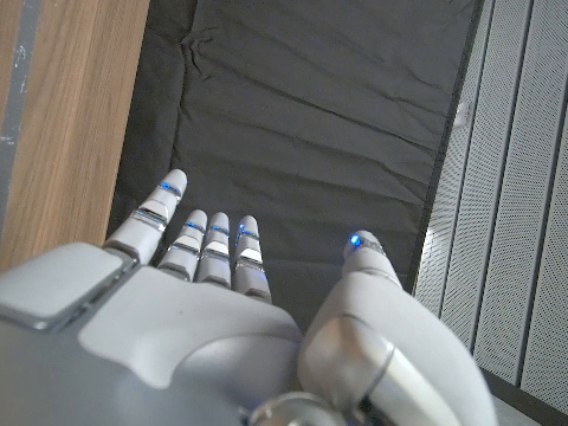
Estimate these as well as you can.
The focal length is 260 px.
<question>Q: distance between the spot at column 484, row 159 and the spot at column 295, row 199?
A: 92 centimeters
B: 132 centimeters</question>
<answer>B</answer>
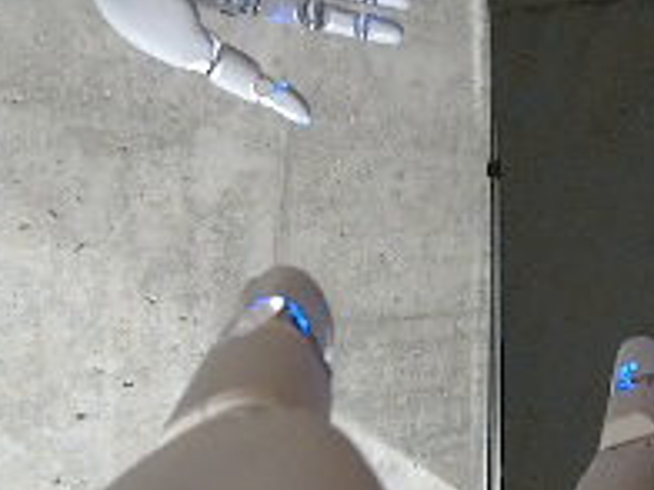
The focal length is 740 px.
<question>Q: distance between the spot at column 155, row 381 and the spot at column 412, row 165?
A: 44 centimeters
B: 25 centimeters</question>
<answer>A</answer>
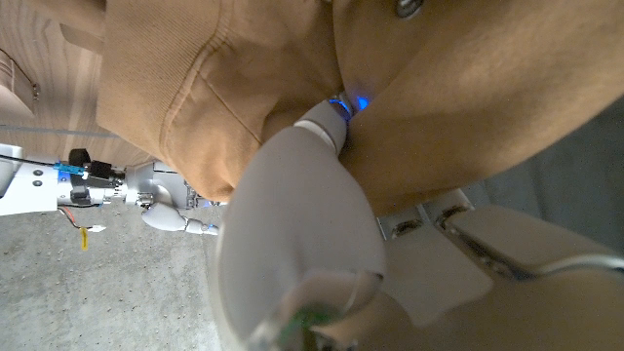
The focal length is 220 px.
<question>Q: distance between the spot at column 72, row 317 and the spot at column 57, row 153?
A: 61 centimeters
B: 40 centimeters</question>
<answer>B</answer>
